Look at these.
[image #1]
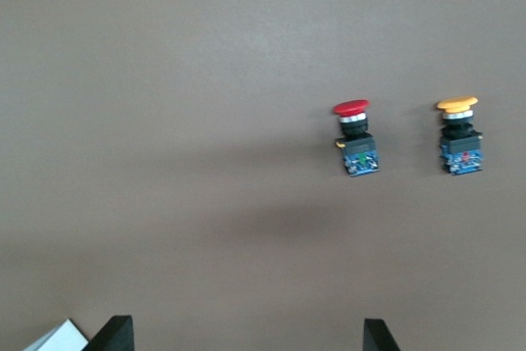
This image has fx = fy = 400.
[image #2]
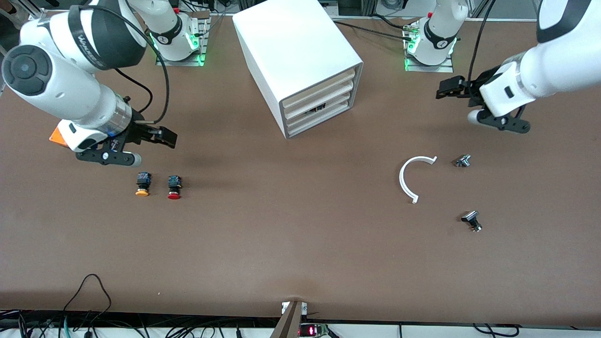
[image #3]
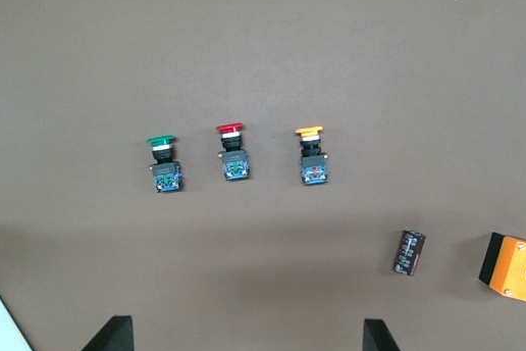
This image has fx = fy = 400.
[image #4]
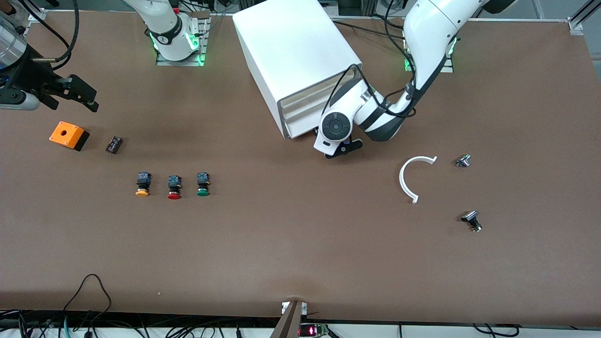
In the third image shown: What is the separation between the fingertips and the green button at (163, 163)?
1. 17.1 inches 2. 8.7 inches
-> 1
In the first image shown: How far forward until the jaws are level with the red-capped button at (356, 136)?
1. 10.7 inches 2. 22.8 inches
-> 1
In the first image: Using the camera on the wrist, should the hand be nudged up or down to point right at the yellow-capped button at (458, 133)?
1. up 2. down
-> 1
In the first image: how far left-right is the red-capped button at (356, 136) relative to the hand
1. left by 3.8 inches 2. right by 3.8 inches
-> 2
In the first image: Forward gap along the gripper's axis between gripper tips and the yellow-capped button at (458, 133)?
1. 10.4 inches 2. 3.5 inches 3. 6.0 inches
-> 1
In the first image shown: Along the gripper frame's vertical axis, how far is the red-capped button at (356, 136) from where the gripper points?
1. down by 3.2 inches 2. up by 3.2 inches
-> 2
